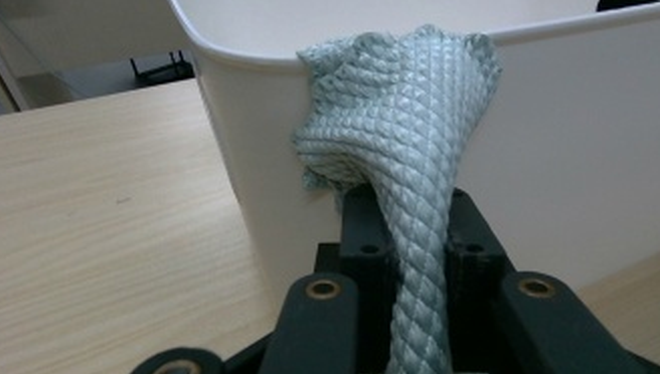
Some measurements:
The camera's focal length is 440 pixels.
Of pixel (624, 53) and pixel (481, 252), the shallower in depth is pixel (481, 252).
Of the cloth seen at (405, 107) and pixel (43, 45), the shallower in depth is the cloth seen at (405, 107).
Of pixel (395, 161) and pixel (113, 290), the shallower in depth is pixel (395, 161).
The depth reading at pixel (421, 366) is 7.5 centimeters.
